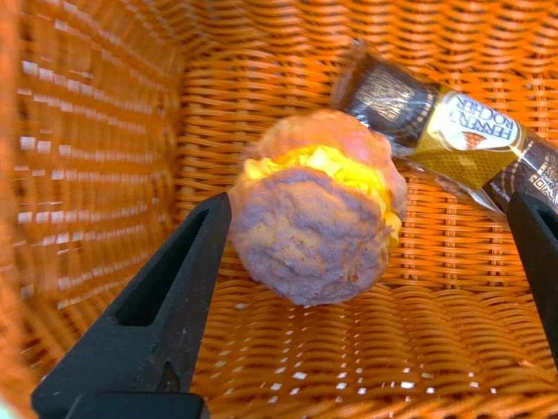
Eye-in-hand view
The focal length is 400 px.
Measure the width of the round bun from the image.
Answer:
0.072 metres.
